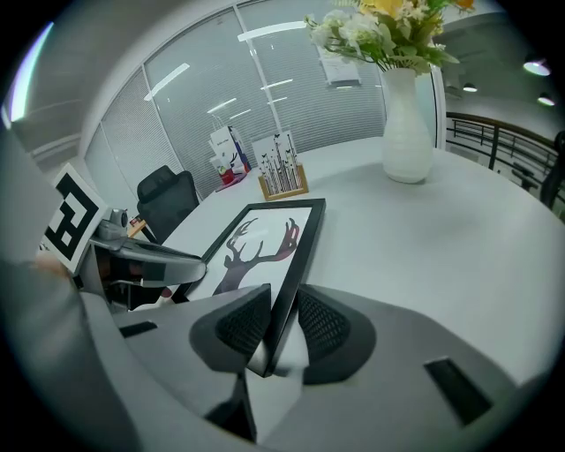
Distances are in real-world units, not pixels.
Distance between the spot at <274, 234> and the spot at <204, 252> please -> The distance of the spot at <274, 234> from the spot at <204, 252> is about 15.0 cm.
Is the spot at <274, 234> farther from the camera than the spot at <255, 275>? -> Yes
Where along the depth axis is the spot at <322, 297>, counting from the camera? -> The depth at the spot at <322, 297> is 8.0 cm.
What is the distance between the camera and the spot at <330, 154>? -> The spot at <330, 154> is at a depth of 51.8 cm.
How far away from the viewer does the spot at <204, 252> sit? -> The camera sees the spot at <204, 252> at a depth of 21.6 cm.
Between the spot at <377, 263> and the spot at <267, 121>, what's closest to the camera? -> Between the spot at <267, 121> and the spot at <377, 263>, the nearer to the camera turns out to be the spot at <377, 263>.
